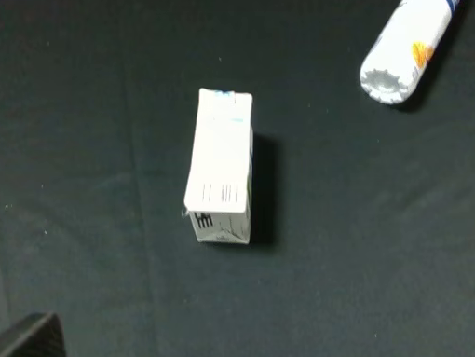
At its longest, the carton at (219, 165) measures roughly 117 millimeters.
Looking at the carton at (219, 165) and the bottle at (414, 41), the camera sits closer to the carton.
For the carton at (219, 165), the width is 43 millimeters.
